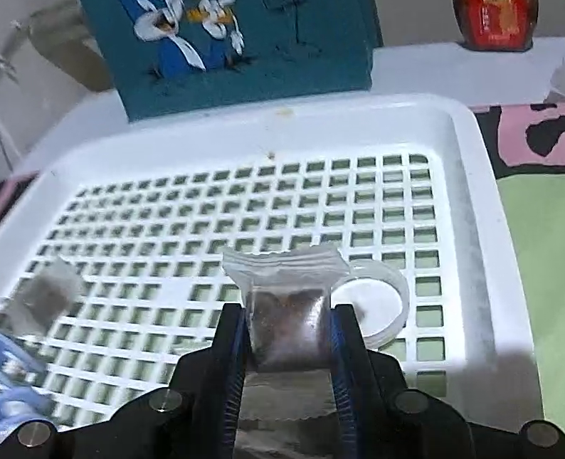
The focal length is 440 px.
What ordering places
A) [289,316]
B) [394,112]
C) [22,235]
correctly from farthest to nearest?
1. [22,235]
2. [394,112]
3. [289,316]

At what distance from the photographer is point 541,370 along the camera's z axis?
0.491ft

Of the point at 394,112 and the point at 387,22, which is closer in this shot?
the point at 394,112

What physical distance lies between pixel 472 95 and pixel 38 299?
13.12 inches

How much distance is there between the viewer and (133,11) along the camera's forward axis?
1.190 ft

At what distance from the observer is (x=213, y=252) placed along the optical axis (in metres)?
0.236

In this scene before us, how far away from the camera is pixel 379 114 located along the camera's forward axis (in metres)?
0.258

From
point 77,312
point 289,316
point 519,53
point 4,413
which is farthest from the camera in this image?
point 519,53

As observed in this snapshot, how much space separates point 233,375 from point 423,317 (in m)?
0.108

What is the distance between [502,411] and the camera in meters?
0.114

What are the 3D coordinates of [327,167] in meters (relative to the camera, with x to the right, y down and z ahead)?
(0.028, -0.038, 0.264)

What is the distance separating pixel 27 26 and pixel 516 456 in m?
0.639

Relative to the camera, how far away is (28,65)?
480mm

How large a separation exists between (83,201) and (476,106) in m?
0.308

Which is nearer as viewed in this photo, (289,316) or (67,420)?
(289,316)

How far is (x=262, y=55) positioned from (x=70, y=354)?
0.292m

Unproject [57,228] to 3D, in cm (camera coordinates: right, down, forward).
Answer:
(-16.8, 0.1, 29.7)

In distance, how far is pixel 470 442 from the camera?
0.217 ft

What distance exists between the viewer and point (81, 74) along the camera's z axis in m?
0.581

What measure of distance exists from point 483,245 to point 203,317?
0.130 meters

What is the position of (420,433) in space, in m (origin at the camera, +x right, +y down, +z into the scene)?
(0.025, 0.037, 0.070)

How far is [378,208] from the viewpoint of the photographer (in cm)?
22.8

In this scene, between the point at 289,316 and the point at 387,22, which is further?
the point at 387,22
